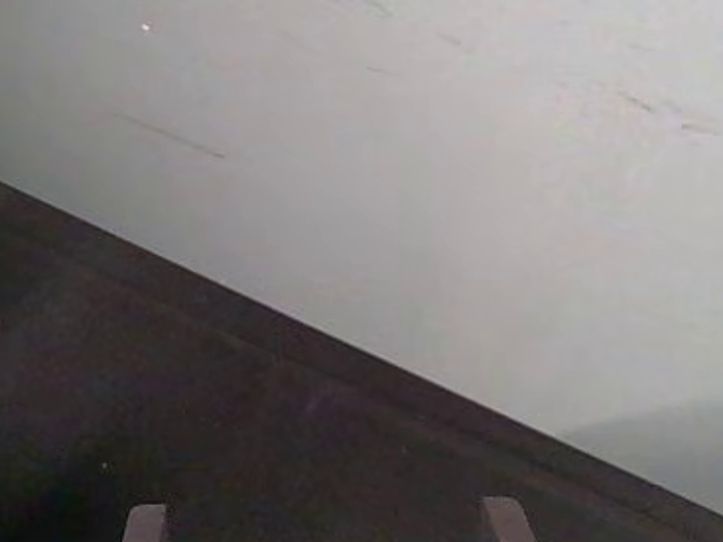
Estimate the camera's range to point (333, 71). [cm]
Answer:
68 cm or so.
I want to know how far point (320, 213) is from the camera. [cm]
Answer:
The camera is 74 cm from point (320, 213).
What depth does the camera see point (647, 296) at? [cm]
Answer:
It's roughly 70 cm from the lens.
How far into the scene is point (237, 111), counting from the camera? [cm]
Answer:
That's 71 cm.
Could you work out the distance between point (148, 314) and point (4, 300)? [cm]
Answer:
~7 cm
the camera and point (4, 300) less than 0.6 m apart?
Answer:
Yes.
